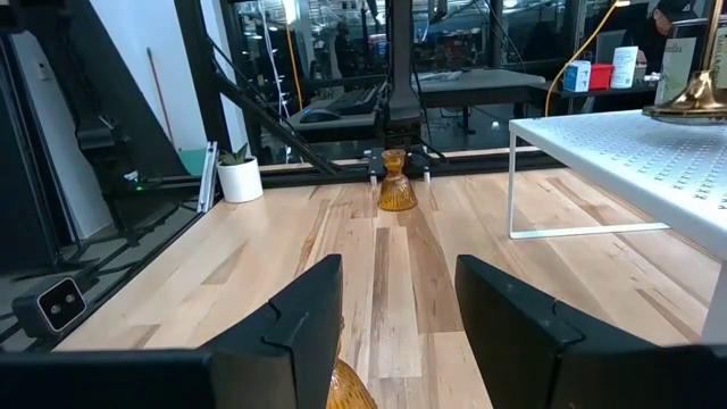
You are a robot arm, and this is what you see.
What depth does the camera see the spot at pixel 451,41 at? 2978 millimeters
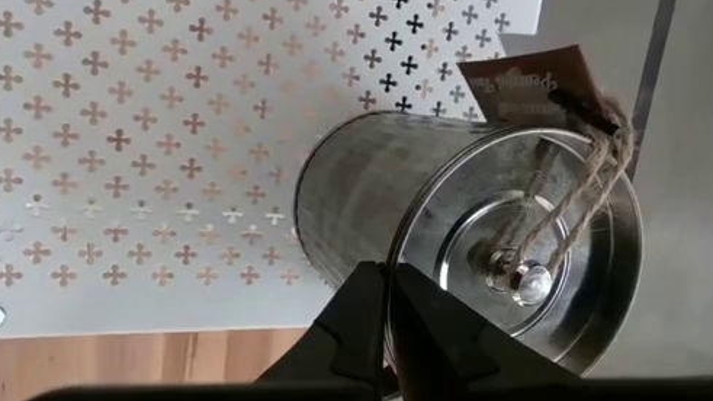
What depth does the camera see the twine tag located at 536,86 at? 122 millimeters
